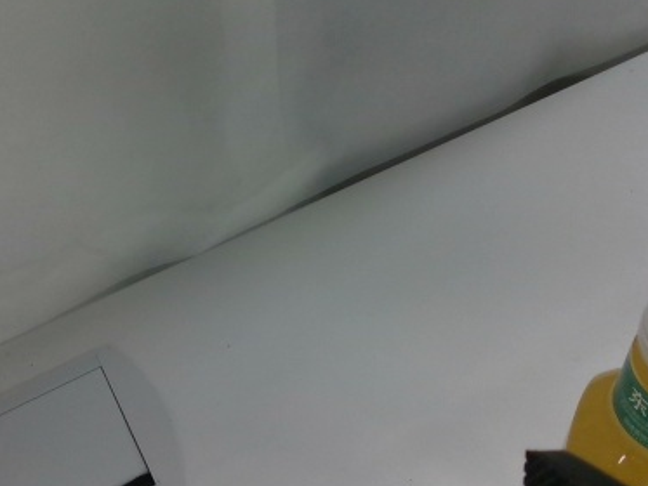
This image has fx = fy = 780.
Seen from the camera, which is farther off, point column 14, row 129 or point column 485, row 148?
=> point column 485, row 148
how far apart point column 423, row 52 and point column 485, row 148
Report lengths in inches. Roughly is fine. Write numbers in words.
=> three inches
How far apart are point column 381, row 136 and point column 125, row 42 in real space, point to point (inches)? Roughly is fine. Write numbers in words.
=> nine inches
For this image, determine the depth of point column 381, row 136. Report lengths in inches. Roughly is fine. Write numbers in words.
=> twenty-three inches
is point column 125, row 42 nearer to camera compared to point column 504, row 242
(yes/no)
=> yes
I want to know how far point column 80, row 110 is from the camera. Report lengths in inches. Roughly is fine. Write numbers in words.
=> sixteen inches
